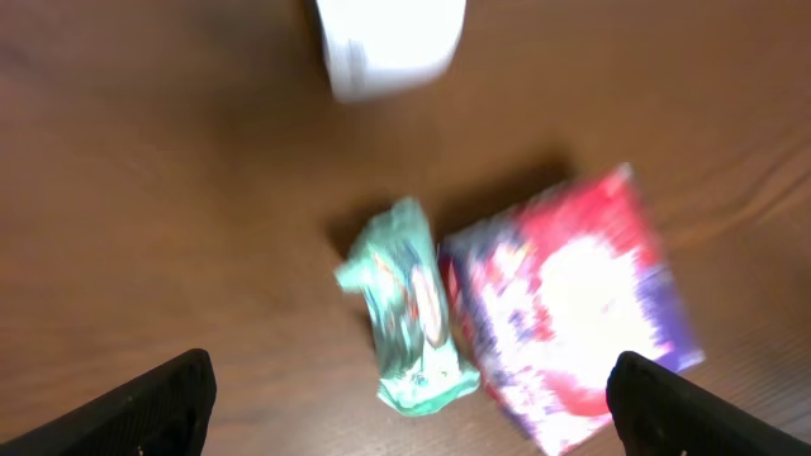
**Looking from the camera, should the label 'the purple-and-red pack near [561, 290] is on the right of the teal pack near [389, 271]' be rejected?**
No

**Working right-to-left across the frame, which of the teal pack near [389, 271] and the purple-and-red pack near [561, 290] gets handled last, the teal pack near [389, 271] or the purple-and-red pack near [561, 290]?**
The teal pack

